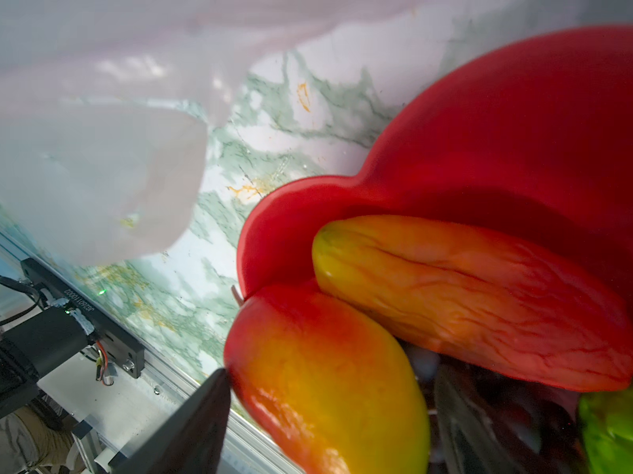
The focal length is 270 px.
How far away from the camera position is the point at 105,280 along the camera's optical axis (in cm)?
30.1

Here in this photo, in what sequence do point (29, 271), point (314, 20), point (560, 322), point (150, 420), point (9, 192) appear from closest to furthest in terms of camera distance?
point (560, 322) < point (314, 20) < point (9, 192) < point (29, 271) < point (150, 420)

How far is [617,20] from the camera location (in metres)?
0.079

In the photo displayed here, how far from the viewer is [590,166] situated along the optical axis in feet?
0.267

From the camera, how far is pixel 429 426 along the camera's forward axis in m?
0.086

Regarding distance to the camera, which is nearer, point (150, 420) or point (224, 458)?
point (224, 458)

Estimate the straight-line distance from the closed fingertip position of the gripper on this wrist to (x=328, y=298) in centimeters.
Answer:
2.8

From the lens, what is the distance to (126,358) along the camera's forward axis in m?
0.342

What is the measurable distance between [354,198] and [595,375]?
95mm

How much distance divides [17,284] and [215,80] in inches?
15.74

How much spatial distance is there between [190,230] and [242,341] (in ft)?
0.442

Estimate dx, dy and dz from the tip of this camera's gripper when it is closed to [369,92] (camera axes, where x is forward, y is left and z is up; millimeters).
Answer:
(19, -20, 109)

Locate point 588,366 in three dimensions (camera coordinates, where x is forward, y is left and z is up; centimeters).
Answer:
(8.3, -8.8, -3.9)

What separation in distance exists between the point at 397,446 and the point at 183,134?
0.182 m

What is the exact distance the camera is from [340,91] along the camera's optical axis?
4.72 inches

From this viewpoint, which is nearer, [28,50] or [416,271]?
[416,271]

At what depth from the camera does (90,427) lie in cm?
60.0

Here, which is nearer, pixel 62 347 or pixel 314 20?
pixel 314 20

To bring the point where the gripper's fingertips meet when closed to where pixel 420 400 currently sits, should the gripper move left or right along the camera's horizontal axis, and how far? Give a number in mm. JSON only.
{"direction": "right", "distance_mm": 30}

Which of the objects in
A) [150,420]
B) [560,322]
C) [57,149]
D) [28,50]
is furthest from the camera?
[150,420]

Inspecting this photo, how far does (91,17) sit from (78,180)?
13.3 cm

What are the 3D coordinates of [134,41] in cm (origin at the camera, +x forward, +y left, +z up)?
(15.3, 10.4, 10.5)

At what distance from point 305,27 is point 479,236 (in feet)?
0.356

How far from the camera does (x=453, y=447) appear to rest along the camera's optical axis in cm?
8.1

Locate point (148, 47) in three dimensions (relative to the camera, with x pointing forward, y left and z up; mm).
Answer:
(151, 95, 100)

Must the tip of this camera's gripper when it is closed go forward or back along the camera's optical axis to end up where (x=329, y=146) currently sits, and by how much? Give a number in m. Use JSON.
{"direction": "forward", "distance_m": 0.036}

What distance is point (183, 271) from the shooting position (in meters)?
0.230
